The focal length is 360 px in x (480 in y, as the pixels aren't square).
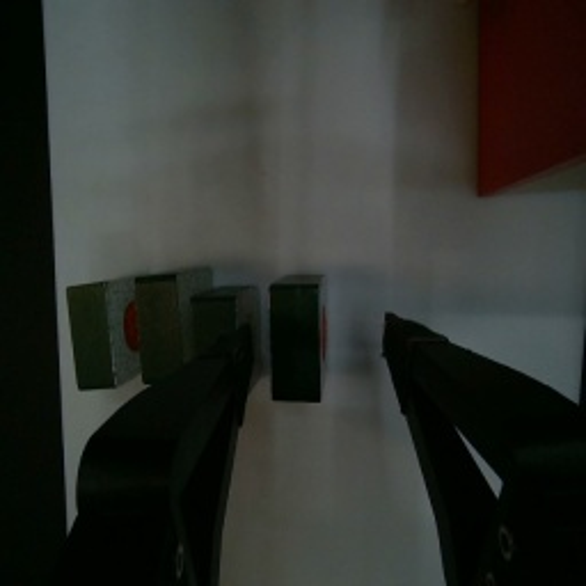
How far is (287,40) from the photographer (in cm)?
17.5

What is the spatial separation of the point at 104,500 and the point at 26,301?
0.609 ft

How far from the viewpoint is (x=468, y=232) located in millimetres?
168

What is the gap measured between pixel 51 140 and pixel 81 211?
1.34 inches

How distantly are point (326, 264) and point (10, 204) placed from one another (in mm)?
184

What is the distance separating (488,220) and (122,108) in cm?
19.1

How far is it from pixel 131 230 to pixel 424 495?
0.188 m

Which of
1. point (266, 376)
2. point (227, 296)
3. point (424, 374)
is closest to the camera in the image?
point (424, 374)

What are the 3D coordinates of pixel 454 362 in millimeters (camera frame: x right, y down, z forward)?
(44, 14, 99)

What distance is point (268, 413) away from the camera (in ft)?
0.624

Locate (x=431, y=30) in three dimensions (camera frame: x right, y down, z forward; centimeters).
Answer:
(6.3, -9.1, 16.4)

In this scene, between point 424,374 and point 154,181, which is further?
point 154,181

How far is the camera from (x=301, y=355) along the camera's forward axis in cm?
14.1

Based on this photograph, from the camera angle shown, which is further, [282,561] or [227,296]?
[282,561]

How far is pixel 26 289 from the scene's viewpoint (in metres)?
0.208

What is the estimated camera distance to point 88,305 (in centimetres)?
16.1

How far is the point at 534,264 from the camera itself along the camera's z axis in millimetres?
165

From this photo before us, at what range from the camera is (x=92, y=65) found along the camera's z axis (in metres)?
0.191

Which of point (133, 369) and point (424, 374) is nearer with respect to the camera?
point (424, 374)

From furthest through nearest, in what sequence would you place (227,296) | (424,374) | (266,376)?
(266,376) → (227,296) → (424,374)

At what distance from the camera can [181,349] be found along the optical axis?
155 mm

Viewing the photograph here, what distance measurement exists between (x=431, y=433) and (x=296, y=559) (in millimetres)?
119

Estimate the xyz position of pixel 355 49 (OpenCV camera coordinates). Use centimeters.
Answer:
(2.9, -8.8, 17.0)
